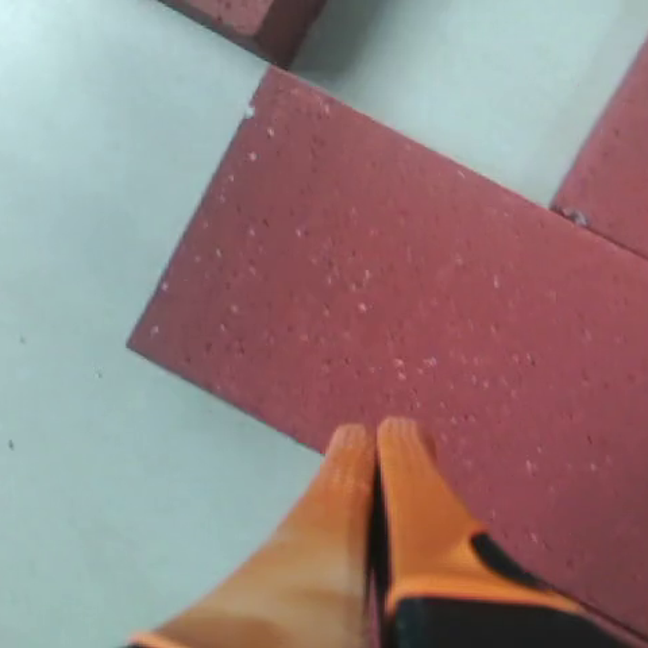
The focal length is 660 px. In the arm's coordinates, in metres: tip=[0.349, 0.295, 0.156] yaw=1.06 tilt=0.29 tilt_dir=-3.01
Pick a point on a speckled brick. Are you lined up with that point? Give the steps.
Speckled brick: at (493, 351)
Going straight down, the gripper lands at: (434, 342)
Gap right in the image ~ 0.021 m
Gap up in the image ~ -0.002 m
Image right, in the arm's axes = (cos(yaw), sin(yaw)) = (cos(1.06), sin(1.06)) = (0.489, 0.872)
Image up, in the arm's axes = (-sin(yaw), cos(yaw)) = (-0.872, 0.489)
Move = gap right * image right + gap up * image up = 0.021 * (0.489, 0.872) + (-0.002) * (-0.872, 0.489) = (0.012, 0.017) m
Target = tip + move = (0.349, 0.295) + (0.012, 0.017) = (0.361, 0.312) m
Distance to move = sqrt(0.012**2 + 0.017**2) = 0.021 m
Lined up (within 0.02 m)? 0.021 >= 0.02, so no
